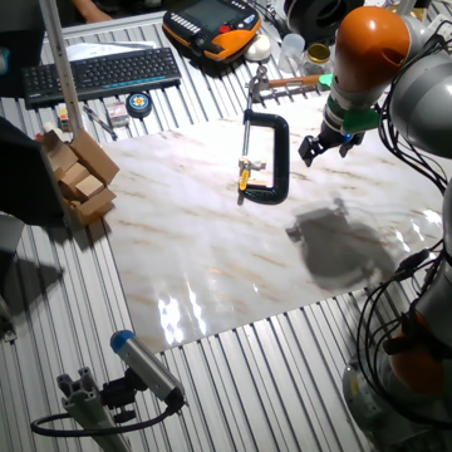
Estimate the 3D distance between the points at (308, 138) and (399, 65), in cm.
29.3
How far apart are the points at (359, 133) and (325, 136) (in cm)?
9.6
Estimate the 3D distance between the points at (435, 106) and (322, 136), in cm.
42.0
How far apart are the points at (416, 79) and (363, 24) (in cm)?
15.7
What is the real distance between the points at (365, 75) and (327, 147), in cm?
27.5
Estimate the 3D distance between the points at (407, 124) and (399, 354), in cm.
38.3
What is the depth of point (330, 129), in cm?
119.7
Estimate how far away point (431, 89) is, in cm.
83.7
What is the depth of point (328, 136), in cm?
121.6
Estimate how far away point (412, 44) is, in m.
0.985
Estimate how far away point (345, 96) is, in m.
1.077
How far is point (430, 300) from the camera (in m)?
0.921
